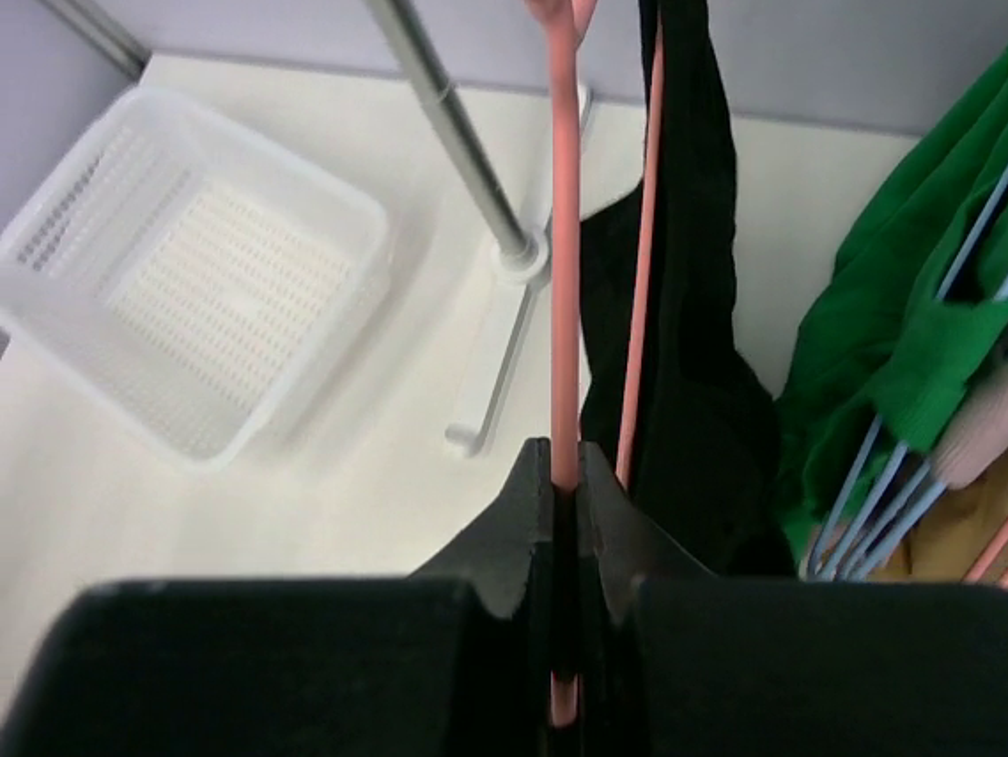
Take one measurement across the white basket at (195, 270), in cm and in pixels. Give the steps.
True size ≈ 25.7 cm
Edge pixels: (97, 396), (281, 149)
Size in pixels = √((281 - 97)² + (396 - 149)²) = 308 px
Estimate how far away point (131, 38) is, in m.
0.804
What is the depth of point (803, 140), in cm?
62.9
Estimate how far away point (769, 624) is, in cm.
3.2
